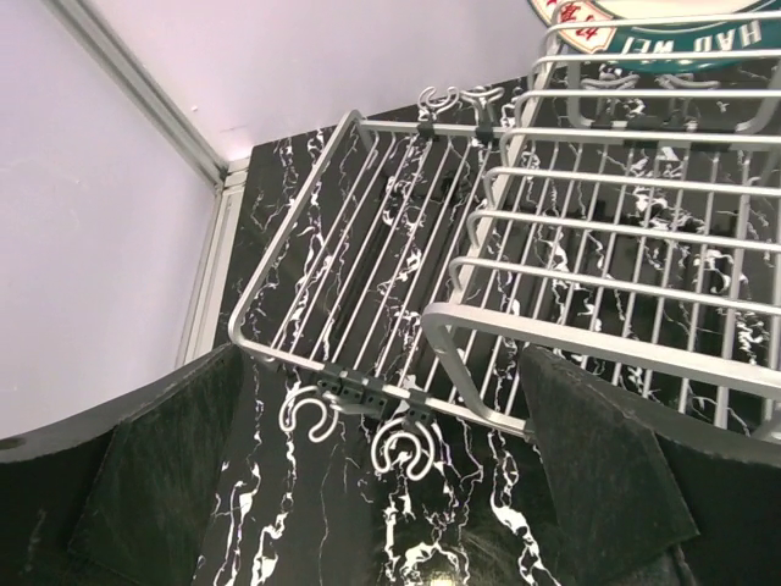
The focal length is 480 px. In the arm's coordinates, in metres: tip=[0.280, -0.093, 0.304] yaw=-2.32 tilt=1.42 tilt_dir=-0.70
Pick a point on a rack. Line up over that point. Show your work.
Rack: at (437, 244)
Going straight down, the gripper lands at: (490, 501)
Error right in the image ≈ -0.033 m
Error up in the image ≈ 0.267 m
Image right, in the arm's axes = (cos(yaw), sin(yaw)) = (cos(-2.32), sin(-2.32)) = (-0.681, -0.732)
Image up, in the arm's axes = (-sin(yaw), cos(yaw)) = (0.732, -0.681)
Move = error right × image right + error up × image up = -0.033 × (-0.681, -0.732) + 0.267 × (0.732, -0.681) = (0.218, -0.158) m
Goal = tip + move = (0.280, -0.093) + (0.218, -0.158) = (0.498, -0.251) m
Distance to move = √(0.218² + (-0.158)²) = 0.269 m
Lined up already (within 0.02 m)? 0.269 ≥ 0.02, so no
